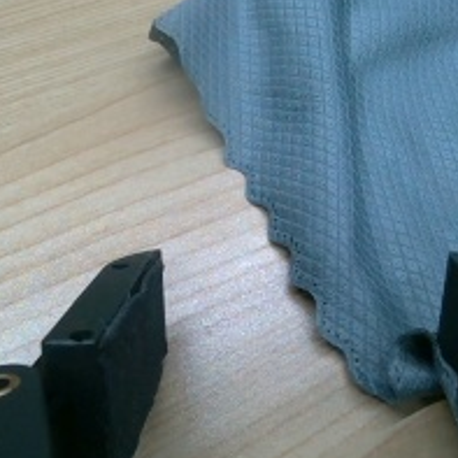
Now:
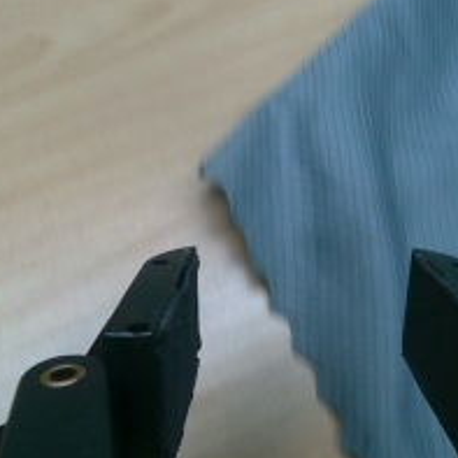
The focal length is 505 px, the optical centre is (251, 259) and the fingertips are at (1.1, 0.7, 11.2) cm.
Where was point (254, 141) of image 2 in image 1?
out of view
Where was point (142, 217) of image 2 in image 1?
[94, 84]
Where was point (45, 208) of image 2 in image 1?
out of view
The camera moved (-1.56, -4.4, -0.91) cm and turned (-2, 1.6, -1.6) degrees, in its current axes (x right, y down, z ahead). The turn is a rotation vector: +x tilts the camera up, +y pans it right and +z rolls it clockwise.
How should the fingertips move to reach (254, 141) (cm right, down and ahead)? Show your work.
In image 1: out of view, so can't triangulate
Depth ≈ 16.7 cm
Right of the camera = (x - centre x) · depth / focal length = (254 - 251) · 16.7 / 505 = 0.1 cm
Down from the camera = (y - centre y) · depth / focal length = (141 - 259) · 16.7 / 505 = -3.9 cm
Offset = (right, down, depth) - fingertips = (0.1, -3.9, 16.7) - (1.1, 0.7, 11.2) = (-1.0, -4.6, 5.5) cm
Between the fingers? no
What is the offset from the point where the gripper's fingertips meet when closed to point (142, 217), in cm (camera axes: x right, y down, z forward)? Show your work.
In image 1: (94, 84)
Lens distortion: small
With the camera's turn undone = (94, 84) rotated by (2, -1.6, 1.6) degrees = (82, 58)
Disparity in y = 58 - 217 = -159 px
Pixels from centre = 58 - 259 = -201 px
Depth = (focal length · move down - pixels from centre · move ahead) / disparity = (505 · (-4.4) - (-201) · (-0.91)) / (-159) = (-2222 - 182.91) / (-159) = -2404.91 / (-159) = 15.1 cm
Right of the camera = (x - centre x) · depth / focal length = (142 - 251) · 15.1 / 505 = -3.3 cm
Down from the camera = (y - centre y) · depth / focal length = (217 - 259) · 15.1 / 505 = -1.3 cm
Offset = (right, down, depth) - fingertips = (-3.3, -1.3, 15.1) - (1.1, 0.7, 11.2) = (-4.4, -2.0, 3.9) cm
Between the fingers? no
